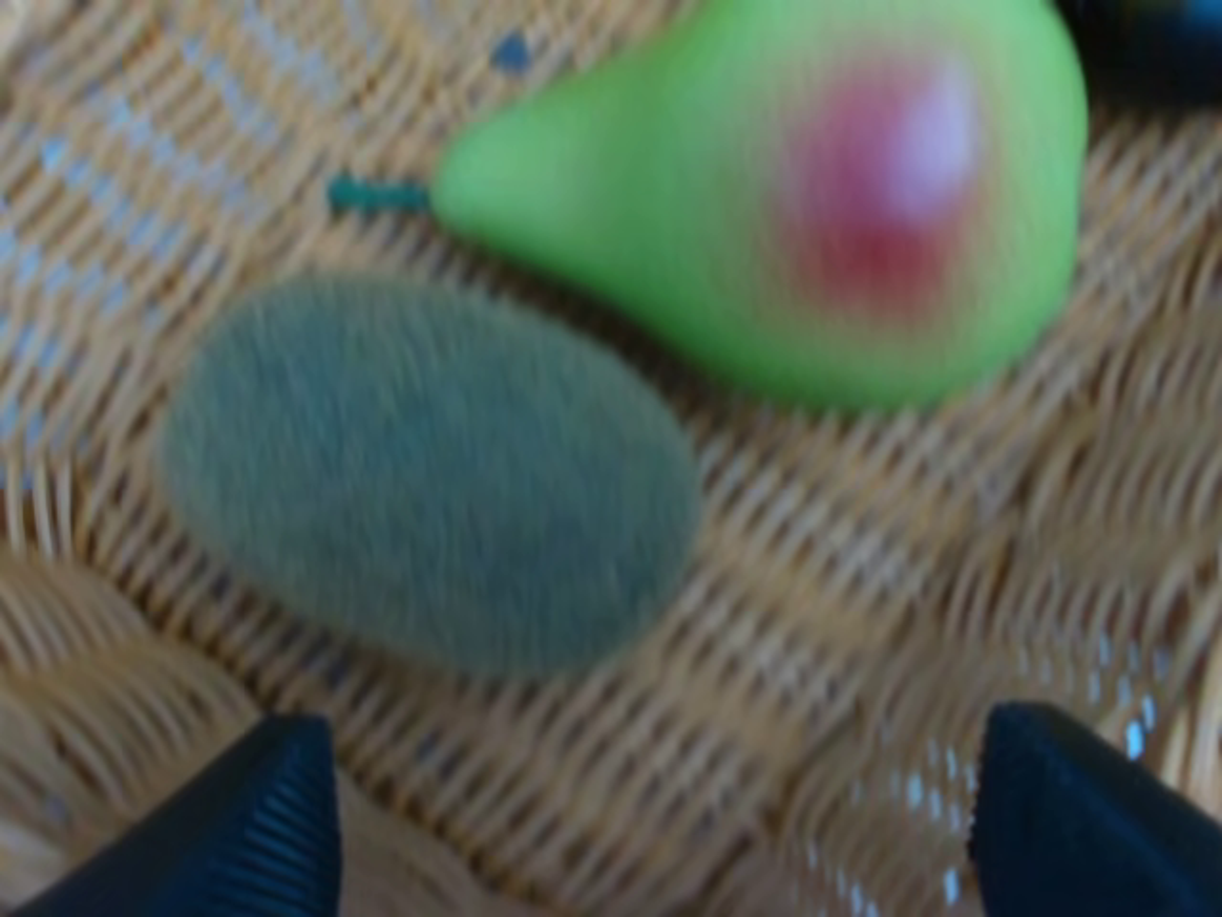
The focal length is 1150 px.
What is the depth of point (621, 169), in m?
0.165
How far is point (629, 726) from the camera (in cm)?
18.4
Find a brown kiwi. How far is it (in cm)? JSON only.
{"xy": [430, 497], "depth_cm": 14.7}
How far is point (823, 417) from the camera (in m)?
0.201
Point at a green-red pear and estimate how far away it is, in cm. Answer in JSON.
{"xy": [783, 211], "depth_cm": 15.1}
